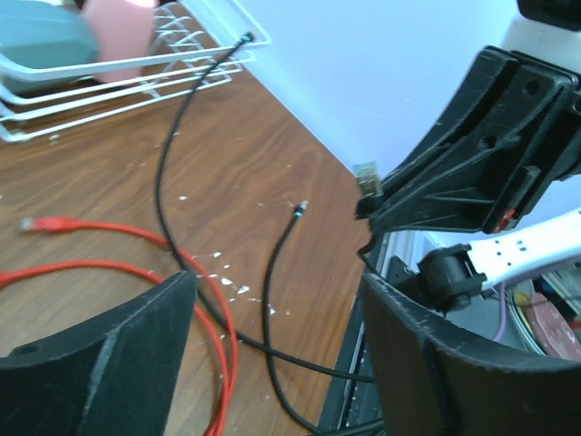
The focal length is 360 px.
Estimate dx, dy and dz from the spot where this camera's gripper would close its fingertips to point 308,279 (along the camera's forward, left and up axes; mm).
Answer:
(358, -25, -59)

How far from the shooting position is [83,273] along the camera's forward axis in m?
0.324

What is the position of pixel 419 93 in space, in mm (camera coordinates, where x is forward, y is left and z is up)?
(683, -240, 248)

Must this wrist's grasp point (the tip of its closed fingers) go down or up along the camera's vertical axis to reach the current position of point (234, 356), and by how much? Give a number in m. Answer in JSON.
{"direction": "down", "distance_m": 0.115}

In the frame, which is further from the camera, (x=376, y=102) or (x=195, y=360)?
(x=376, y=102)

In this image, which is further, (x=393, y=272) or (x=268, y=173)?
(x=393, y=272)

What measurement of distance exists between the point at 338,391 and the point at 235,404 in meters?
0.147

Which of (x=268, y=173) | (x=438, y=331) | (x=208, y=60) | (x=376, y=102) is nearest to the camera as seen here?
(x=438, y=331)

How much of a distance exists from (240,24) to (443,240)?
64.3 centimetres

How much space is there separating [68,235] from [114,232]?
4.2 cm

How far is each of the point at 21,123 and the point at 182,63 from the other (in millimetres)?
275

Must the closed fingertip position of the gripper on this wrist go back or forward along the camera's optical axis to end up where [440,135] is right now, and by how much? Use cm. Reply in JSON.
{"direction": "forward", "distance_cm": 6.6}

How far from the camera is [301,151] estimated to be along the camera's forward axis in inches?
26.71

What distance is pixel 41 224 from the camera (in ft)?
1.040

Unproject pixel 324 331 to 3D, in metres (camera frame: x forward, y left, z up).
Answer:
(0.474, -0.038, -0.148)

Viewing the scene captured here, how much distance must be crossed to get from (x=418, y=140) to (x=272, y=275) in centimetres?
45.6

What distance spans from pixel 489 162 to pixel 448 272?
32.3 cm

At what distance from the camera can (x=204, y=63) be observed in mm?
606

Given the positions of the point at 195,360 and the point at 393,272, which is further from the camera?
the point at 393,272

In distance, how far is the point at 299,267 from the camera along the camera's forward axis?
0.508m

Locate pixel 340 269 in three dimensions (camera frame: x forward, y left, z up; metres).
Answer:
(0.565, -0.071, -0.077)

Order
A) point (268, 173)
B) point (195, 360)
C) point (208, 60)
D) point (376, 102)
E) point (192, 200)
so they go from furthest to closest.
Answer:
point (376, 102) > point (208, 60) > point (268, 173) > point (192, 200) > point (195, 360)

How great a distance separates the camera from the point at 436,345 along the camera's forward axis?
75mm

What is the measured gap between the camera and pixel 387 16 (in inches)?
24.93

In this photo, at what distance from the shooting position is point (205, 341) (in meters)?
0.364

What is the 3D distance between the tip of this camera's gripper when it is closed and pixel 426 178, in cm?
11.3

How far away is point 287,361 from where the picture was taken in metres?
0.413
